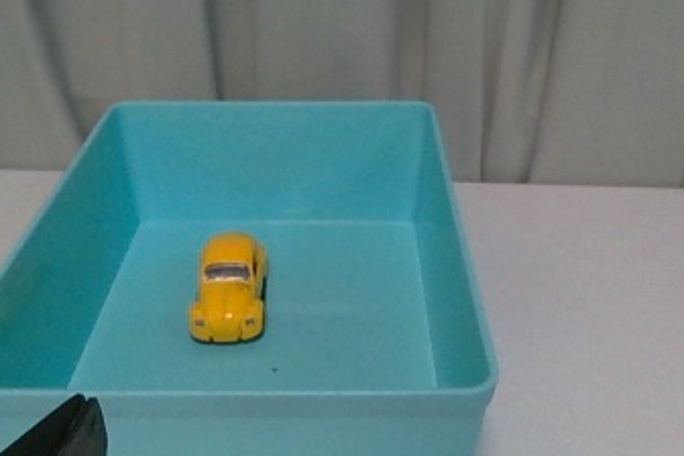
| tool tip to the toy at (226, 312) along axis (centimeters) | 33 |
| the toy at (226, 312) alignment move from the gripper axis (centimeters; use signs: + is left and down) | (8, 22) |
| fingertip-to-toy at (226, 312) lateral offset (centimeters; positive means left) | 8 |
